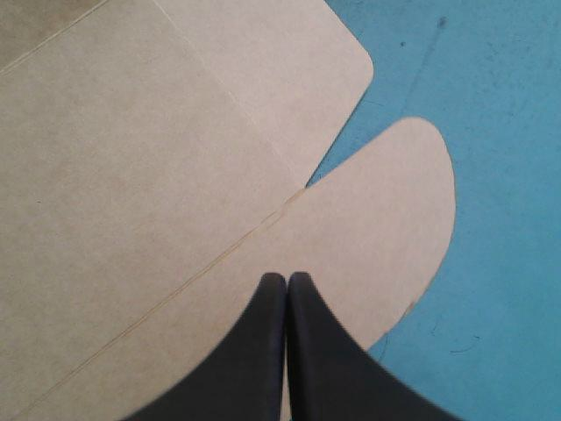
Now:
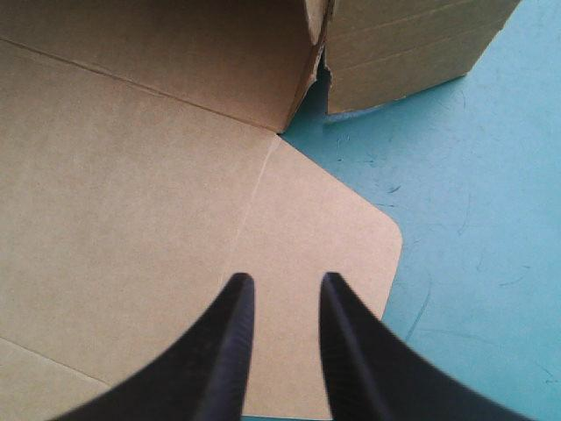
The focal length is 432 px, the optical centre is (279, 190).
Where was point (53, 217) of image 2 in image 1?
[19, 226]
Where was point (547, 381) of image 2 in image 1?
out of view
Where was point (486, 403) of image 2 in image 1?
on the gripper
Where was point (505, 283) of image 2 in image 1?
[454, 348]
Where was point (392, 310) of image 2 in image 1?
hidden
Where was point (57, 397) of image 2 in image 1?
out of view
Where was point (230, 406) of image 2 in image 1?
on the gripper
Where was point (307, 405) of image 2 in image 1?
out of view
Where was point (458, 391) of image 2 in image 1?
on the gripper
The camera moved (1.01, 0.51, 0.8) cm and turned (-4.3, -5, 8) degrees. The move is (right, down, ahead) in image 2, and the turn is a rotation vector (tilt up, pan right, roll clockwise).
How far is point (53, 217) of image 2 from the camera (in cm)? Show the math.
Same point in image 1: (19, 226)
Lens distortion: small
With the camera's turn undone = (19, 226) rotated by (4.3, 5, -8) degrees = (74, 224)
Disparity in x = 74 - 53 = 21 px
Pixels from centre = 74 - 279 = -205 px
Depth = (focal length × move right - pixels from centre × move ahead) / disparity = (432 × 1.01 - (-205) × 0.8) / 21 = (436.32 - (-164)) / 21 = 600.32 / 21 = 28.6 cm
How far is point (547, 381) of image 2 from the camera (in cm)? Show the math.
Same point in image 1: out of view, so can't triangulate
Depth ≈ 25.1 cm
